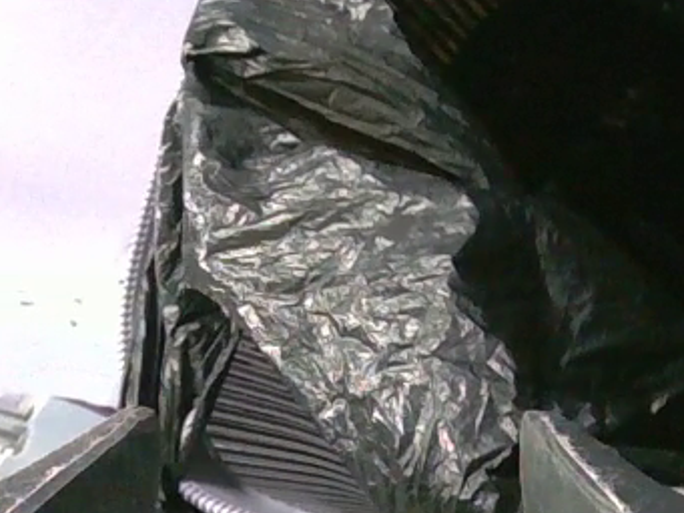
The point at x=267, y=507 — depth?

about 195 mm

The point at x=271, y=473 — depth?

about 200 mm

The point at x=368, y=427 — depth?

about 176 mm

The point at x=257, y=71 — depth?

about 233 mm

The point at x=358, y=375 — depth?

about 181 mm

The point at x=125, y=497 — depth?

about 129 mm

